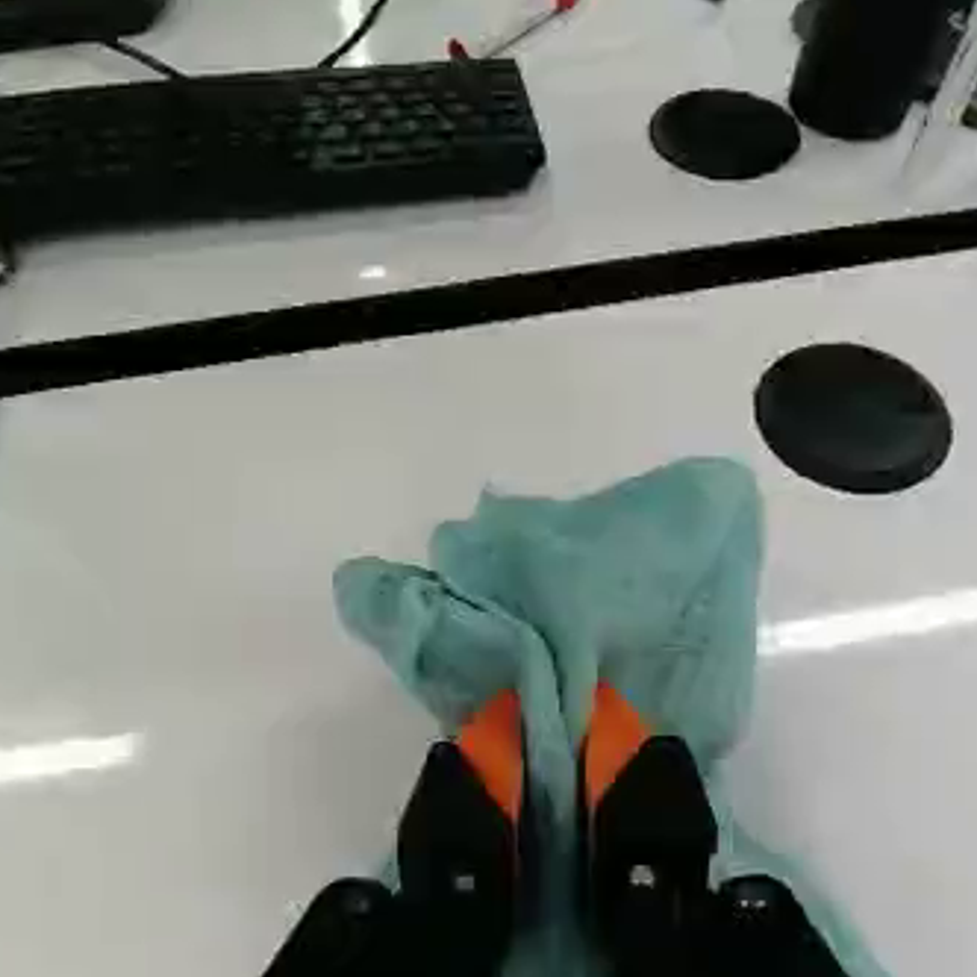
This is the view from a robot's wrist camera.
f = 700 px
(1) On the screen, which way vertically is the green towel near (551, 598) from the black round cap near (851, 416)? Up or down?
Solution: down
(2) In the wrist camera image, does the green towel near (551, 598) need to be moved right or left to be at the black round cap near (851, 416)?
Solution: right
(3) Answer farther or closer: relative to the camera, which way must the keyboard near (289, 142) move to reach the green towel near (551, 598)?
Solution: closer
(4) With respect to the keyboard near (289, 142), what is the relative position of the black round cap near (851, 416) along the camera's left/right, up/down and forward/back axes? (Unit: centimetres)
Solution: 28.0 to the right / 16.0 down / 4.8 back
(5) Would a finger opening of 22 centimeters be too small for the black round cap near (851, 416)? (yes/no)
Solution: no
